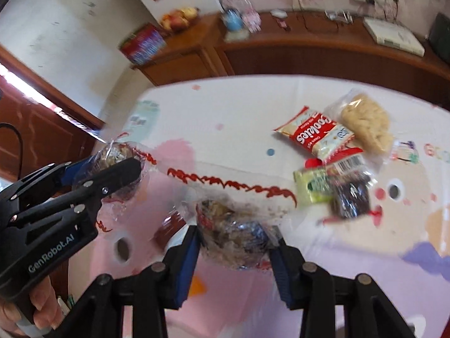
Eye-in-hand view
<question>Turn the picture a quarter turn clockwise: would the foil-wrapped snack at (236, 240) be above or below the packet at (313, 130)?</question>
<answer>above</answer>
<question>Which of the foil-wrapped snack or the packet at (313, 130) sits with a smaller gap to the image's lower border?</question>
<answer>the foil-wrapped snack</answer>
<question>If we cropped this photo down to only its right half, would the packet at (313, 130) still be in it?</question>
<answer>yes</answer>
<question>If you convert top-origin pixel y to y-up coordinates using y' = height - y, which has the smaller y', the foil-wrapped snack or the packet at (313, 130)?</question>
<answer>the foil-wrapped snack</answer>
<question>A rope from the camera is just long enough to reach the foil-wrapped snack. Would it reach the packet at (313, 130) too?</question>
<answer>no</answer>
